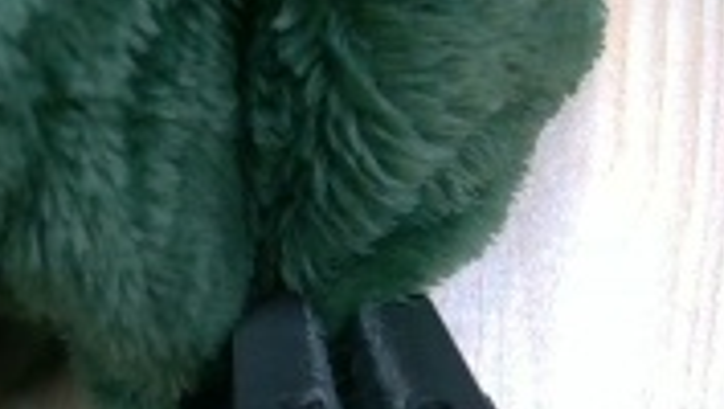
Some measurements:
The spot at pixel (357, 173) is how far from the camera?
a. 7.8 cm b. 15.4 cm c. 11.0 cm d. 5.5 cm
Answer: a
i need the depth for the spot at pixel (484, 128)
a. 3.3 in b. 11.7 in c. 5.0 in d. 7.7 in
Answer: a
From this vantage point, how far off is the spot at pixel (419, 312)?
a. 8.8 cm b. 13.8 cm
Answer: a
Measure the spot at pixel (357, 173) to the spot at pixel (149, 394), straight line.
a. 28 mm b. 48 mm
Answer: a
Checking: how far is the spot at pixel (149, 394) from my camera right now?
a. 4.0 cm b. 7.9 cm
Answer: b
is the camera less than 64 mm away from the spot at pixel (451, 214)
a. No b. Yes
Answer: a
